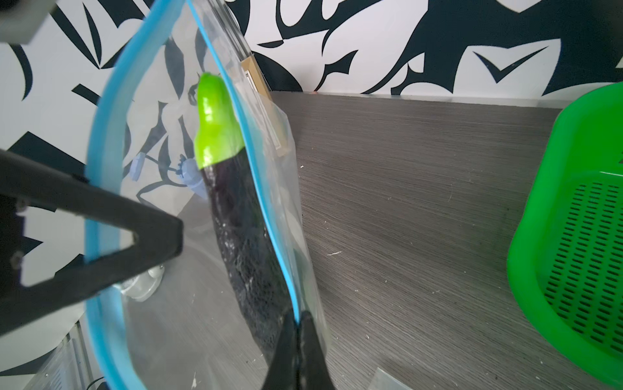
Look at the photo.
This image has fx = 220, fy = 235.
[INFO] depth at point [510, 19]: 11.7 inches
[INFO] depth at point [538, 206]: 7.5 inches
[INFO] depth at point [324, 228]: 14.8 inches
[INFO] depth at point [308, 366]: 2.6 inches
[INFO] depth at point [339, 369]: 2.5 inches
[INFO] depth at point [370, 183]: 15.1 inches
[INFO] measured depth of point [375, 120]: 17.7 inches
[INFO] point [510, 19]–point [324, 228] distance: 14.9 inches
